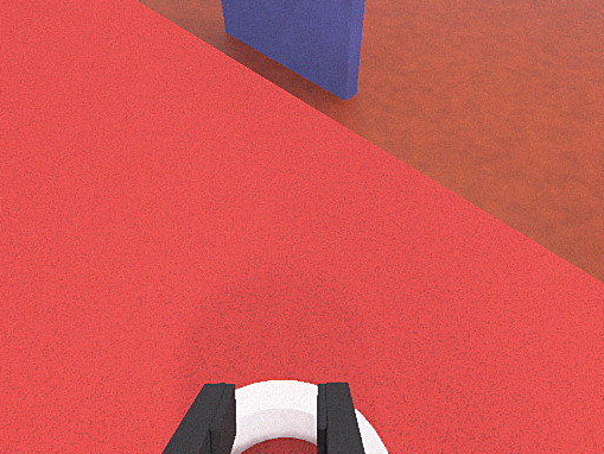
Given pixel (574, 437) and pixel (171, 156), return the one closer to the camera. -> pixel (574, 437)
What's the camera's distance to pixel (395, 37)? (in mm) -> Looks like 1980mm.
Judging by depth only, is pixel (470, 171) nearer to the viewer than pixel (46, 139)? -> No.
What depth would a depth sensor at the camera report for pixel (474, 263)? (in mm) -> The depth is 307mm.
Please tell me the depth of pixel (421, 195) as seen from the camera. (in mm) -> I'd say 348mm.
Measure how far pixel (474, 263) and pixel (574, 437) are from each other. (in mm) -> Approximately 117mm.
